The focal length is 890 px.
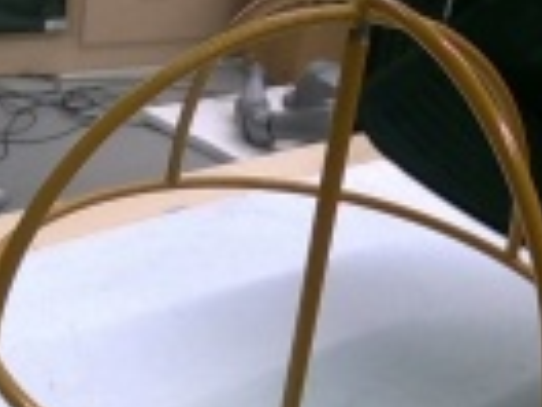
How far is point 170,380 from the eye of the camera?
0.493m

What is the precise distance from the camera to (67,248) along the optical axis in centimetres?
61.8

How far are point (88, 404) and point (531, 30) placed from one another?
30.3 cm

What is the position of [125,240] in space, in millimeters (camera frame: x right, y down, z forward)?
(-106, 28, 645)

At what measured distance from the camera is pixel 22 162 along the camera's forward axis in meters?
2.398

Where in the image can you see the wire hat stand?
(297,363)

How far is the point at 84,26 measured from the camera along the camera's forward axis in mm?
3084

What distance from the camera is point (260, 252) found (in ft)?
2.167

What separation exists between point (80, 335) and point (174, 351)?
0.186 ft

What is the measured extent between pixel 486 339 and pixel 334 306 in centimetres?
10.3

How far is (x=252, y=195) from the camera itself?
75.8 centimetres

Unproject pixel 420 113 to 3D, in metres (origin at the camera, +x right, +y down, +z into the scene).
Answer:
(0.078, -0.047, 0.477)

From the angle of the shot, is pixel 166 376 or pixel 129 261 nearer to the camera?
pixel 166 376

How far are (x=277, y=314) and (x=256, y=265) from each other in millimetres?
69

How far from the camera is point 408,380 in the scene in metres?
0.532

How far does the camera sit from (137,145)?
2.594m
